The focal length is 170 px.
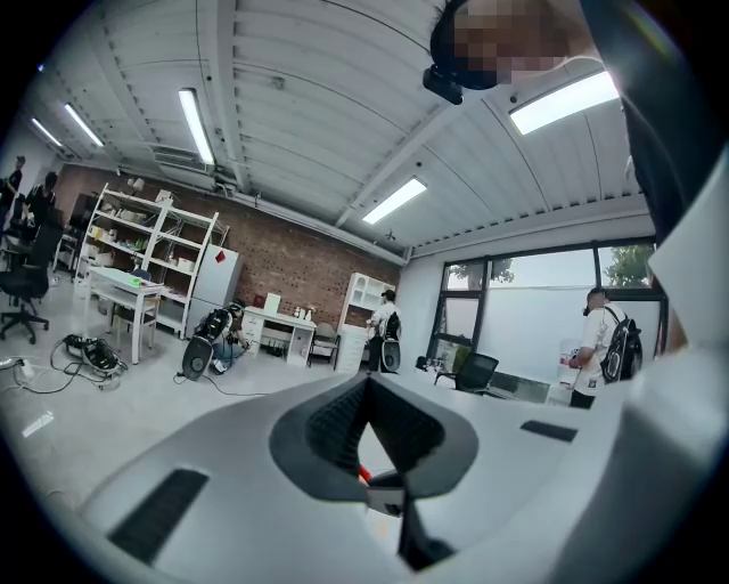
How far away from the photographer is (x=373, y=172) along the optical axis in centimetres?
190.1

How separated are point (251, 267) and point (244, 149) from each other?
6.195 feet

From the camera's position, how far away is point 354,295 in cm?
342.3

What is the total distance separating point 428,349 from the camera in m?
2.980

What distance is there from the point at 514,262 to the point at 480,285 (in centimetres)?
65.5

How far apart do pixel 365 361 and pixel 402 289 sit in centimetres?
185.0

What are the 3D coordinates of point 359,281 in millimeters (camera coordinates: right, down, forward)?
(-126, -178, 3443)

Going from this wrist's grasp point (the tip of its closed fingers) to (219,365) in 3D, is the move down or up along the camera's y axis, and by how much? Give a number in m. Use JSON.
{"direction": "down", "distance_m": 0.789}

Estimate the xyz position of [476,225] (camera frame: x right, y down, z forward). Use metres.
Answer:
(1.741, -1.017, 2.333)

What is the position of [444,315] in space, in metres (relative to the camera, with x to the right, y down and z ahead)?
(1.481, 0.476, 3.034)

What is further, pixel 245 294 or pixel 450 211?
pixel 245 294

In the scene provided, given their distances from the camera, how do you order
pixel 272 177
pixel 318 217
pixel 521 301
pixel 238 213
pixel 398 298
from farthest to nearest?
pixel 398 298 > pixel 318 217 > pixel 238 213 > pixel 272 177 > pixel 521 301

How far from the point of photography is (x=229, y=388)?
132.3 cm

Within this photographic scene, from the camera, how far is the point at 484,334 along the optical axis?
2.316 metres

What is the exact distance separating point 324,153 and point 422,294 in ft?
9.781

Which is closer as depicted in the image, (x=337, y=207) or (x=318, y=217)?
(x=337, y=207)

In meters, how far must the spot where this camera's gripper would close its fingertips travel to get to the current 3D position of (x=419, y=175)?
2.242

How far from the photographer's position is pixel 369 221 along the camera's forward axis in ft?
8.173

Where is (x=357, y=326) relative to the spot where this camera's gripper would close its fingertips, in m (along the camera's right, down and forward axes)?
(-0.188, 0.722, 3.452)

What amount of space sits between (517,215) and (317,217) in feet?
11.530

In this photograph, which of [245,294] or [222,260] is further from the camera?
[245,294]

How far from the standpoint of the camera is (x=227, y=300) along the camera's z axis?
2209mm

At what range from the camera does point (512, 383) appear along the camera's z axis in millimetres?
1757

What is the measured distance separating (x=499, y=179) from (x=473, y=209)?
635 mm

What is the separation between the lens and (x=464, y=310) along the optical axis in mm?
2717

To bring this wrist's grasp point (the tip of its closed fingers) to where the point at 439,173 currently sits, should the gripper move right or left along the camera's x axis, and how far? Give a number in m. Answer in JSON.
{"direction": "right", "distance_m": 0.824}

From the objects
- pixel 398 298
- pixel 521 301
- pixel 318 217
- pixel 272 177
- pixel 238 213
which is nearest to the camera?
pixel 521 301
